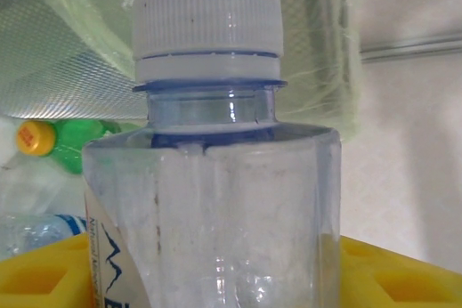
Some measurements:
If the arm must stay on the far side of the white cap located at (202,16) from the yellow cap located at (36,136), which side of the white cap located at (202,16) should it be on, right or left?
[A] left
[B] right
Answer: [B]
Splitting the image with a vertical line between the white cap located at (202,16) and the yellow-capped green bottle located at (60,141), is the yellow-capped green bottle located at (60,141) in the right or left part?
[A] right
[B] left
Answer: [B]
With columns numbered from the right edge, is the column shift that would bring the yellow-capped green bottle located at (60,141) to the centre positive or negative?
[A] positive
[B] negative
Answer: [B]
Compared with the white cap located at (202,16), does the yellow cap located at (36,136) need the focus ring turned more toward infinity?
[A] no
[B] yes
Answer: [B]
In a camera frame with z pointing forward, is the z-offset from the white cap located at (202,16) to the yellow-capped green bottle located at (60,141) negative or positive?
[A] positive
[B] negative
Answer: [A]
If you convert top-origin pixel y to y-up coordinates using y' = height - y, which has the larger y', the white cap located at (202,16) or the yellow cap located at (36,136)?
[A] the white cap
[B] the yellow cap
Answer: [A]
